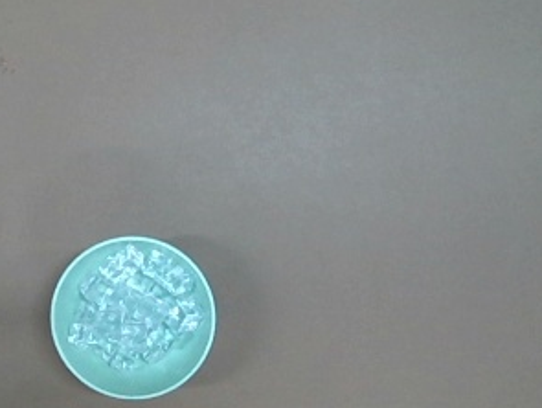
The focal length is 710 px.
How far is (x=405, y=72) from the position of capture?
2.092 feet

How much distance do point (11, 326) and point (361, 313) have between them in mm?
309

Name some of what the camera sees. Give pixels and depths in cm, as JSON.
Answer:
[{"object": "green bowl", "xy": [133, 320], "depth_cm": 58.4}]

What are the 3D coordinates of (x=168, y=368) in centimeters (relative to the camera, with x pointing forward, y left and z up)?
(58.1, 8.6, -13.8)

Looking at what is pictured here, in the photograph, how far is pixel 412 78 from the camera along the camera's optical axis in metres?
0.639

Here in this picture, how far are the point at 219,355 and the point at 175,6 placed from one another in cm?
30.1

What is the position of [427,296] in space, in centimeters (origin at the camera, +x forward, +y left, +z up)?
(64.1, -13.6, -8.3)

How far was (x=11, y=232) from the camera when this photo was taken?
60.0 cm

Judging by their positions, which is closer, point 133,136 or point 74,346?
point 74,346

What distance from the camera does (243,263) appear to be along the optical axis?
0.622m

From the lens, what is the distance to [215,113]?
2.033ft

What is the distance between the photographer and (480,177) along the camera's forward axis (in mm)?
646

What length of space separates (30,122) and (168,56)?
0.426 feet

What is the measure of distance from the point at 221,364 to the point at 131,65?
0.885 ft

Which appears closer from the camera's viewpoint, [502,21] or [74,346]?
[74,346]

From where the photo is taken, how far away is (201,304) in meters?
0.582

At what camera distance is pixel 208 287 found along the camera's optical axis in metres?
0.566

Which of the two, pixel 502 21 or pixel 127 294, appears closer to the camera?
pixel 127 294
